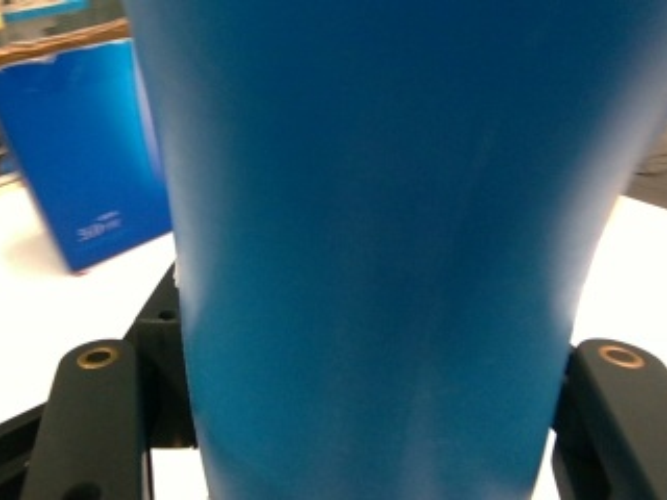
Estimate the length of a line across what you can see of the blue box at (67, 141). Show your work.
Physical size ≈ 16.2 cm
Edge pixels: (47, 55), (95, 262)
Size in the image = √((95 − 47)² + (262 − 55)²) = 212 px
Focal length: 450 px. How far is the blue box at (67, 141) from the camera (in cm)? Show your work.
Depth = focal length × physical size ÷ size in the image = 450 × 16.2 ÷ 212 = 34.4 cm
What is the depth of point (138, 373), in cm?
7.2
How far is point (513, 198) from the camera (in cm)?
4.2
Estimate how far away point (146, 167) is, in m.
0.38
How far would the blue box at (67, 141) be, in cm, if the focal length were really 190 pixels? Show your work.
Depth = focal length × physical size ÷ size in the image = 190 × 16.2 ÷ 212 = 14.5 cm
